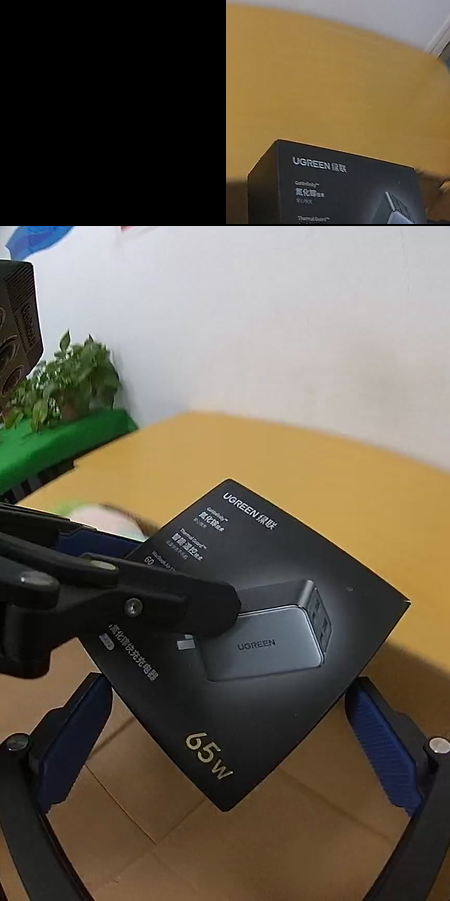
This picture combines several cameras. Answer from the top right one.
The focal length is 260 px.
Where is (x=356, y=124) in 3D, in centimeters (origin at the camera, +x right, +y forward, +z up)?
(2.8, 39.8, -1.8)

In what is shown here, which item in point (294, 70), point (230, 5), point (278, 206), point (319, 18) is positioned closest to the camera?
point (278, 206)

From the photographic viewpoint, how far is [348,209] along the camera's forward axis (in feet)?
0.353

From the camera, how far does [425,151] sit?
1.423ft

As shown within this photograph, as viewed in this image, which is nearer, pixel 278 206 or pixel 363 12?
pixel 278 206

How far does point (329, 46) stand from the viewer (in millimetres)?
553

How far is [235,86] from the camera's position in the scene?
0.347 meters

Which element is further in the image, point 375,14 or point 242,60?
point 375,14

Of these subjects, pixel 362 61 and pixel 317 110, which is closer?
pixel 317 110

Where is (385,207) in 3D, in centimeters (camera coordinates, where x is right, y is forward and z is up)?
(2.4, 12.1, -4.7)

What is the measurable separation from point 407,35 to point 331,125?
572 millimetres

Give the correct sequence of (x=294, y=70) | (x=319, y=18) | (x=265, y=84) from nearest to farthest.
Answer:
(x=265, y=84), (x=294, y=70), (x=319, y=18)

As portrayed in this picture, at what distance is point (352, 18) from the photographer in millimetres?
705

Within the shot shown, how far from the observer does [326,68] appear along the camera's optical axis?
1.572 feet

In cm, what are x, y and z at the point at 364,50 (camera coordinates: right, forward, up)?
(6.5, 61.9, 14.9)

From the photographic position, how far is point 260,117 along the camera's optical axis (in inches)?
12.77

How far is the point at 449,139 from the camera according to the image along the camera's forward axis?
50.5 centimetres

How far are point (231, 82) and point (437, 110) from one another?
1.455ft

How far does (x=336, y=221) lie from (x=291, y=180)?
1.00 inches

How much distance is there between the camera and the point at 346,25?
2.287ft

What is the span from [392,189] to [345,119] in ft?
0.872

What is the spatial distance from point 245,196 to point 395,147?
27.9 cm

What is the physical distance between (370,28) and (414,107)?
13.09 inches
